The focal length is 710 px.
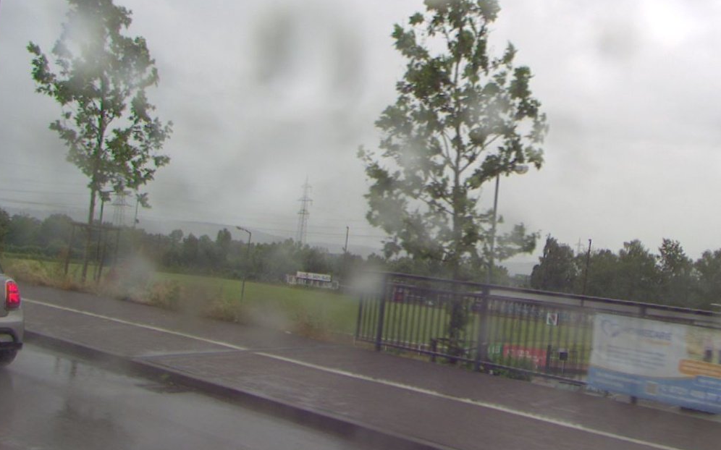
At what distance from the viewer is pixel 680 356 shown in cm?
857

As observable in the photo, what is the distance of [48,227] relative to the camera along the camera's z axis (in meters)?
7.90

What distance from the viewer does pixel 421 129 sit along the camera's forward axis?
12.9 metres

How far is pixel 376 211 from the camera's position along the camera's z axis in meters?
13.4

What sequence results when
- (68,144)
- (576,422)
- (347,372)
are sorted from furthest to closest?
1. (68,144)
2. (347,372)
3. (576,422)

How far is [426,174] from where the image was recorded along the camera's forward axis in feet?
42.6

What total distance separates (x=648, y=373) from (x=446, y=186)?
207 inches

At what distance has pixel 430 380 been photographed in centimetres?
938

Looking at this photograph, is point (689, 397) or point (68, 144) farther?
point (68, 144)

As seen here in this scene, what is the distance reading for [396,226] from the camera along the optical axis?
11.8 m

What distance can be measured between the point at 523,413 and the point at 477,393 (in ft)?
3.89

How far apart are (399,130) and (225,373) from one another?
5627 mm

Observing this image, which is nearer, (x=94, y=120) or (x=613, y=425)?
(x=613, y=425)

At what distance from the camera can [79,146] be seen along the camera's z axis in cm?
1975

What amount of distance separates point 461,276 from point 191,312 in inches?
230

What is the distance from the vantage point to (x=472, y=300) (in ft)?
40.5

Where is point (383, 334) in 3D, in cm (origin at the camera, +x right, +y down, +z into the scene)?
(40, 177, 1191)

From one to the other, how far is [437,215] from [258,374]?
5.15 meters

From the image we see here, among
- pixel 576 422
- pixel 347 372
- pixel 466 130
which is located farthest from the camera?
pixel 466 130

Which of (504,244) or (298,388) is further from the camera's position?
(504,244)

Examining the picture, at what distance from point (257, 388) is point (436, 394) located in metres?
2.19

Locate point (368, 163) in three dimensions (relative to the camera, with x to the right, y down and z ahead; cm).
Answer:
(18, -105, 1297)

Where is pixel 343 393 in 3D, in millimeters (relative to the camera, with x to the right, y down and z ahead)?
(-181, 1837, 8075)
